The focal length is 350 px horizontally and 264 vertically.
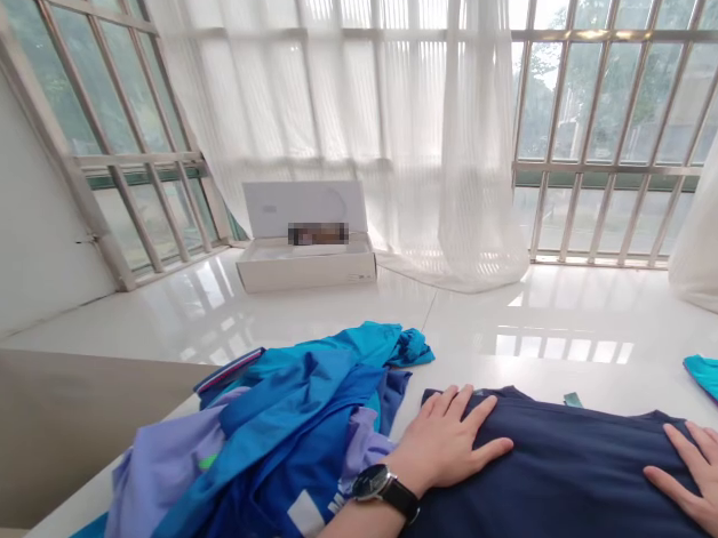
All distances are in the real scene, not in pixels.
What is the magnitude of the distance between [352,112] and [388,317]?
916 mm

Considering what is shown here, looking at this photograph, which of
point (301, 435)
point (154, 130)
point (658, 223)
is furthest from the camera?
point (154, 130)

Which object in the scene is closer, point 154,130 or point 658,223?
point 658,223

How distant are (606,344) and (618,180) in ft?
2.783

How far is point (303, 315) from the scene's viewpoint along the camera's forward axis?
159.0 cm

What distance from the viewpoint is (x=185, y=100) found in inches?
46.24

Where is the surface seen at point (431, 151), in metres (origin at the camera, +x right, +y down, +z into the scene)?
(0.196, -0.431, 0.956)

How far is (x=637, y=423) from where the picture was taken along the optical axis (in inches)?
15.03

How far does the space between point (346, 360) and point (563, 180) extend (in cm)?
91.8

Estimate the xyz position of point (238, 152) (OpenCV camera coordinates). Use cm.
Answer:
(-35.4, -47.9, 123.3)

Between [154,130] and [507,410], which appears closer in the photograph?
[507,410]

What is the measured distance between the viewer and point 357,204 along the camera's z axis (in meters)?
1.175

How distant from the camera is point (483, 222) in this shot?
1.033m

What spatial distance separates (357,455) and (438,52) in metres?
1.093

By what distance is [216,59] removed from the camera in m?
1.090

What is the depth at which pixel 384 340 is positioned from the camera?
582 mm

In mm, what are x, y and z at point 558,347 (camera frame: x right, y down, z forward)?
(788, 423, 1283)

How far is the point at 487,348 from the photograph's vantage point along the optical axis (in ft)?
4.563

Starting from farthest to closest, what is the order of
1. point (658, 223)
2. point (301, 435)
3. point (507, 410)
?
point (658, 223) > point (507, 410) > point (301, 435)

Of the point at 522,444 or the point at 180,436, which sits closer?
the point at 522,444

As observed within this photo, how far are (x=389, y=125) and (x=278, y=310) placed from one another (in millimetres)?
1035

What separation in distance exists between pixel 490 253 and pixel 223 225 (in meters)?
1.014

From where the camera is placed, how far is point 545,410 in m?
0.442
